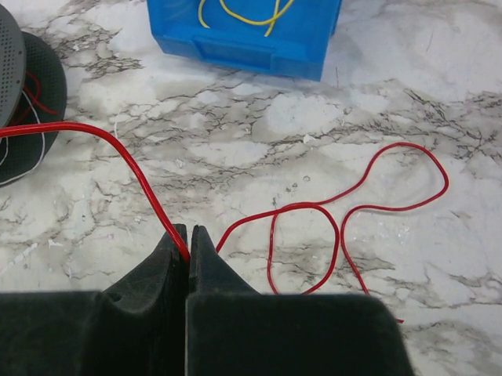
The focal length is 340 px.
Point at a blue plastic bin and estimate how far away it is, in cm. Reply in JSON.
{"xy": [245, 48], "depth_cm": 28.2}
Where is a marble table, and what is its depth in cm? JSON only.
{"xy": [221, 125], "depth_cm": 33.3}
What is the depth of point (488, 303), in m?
0.258
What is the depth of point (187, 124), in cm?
34.1
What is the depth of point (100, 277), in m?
0.337
